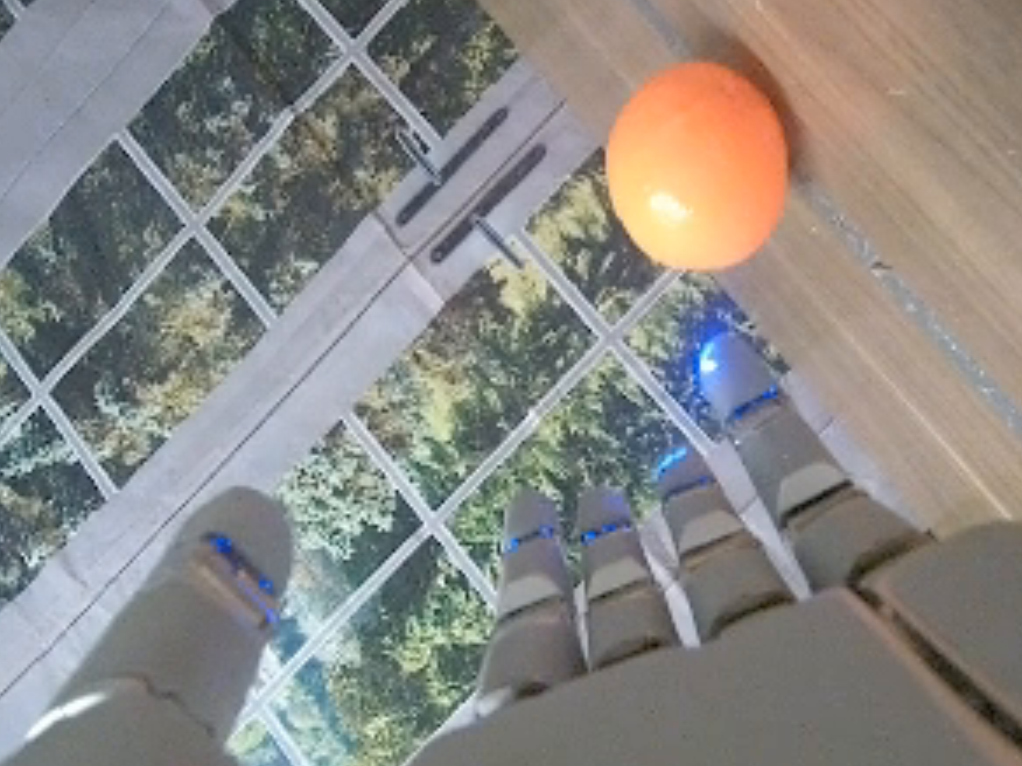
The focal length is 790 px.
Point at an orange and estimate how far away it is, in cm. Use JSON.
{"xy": [694, 162], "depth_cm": 29.7}
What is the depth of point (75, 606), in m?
0.662
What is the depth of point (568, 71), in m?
0.563
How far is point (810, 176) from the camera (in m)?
0.333
